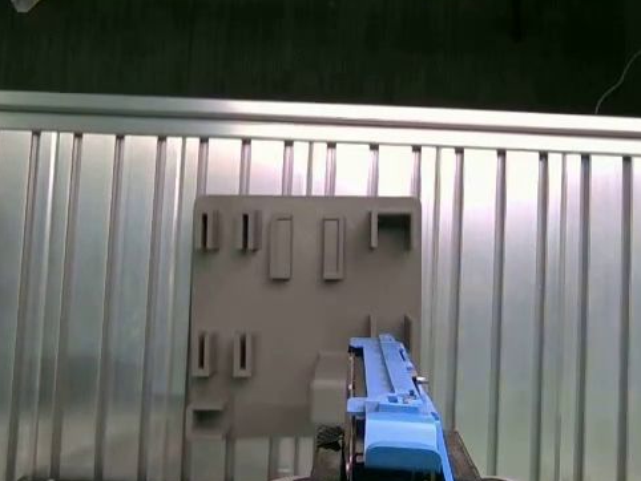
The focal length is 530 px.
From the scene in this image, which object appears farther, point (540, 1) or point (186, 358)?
point (540, 1)

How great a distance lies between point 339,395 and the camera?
0.338m

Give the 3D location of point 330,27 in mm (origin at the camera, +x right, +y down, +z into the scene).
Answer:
(25, -536, 1305)

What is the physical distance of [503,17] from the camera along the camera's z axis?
1278 mm

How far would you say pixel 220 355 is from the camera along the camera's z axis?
1.564ft

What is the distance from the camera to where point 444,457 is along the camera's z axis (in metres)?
0.120

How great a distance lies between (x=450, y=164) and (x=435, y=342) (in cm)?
16.6

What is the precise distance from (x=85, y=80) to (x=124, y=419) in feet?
3.591

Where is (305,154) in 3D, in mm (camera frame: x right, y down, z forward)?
(-14, -80, 489)

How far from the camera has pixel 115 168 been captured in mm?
500

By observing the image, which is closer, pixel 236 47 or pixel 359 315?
pixel 359 315

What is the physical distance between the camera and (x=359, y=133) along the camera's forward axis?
486 mm

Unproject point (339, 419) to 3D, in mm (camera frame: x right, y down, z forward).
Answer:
(13, 113, 336)

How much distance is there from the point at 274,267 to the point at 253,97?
933 mm

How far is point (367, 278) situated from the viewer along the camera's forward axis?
18.63 inches

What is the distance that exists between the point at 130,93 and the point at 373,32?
0.623 meters

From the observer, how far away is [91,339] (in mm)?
497

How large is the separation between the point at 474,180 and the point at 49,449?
1.511 feet

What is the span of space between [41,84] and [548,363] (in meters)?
1.355

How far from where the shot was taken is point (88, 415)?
49.6 cm

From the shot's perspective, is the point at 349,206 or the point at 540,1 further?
the point at 540,1
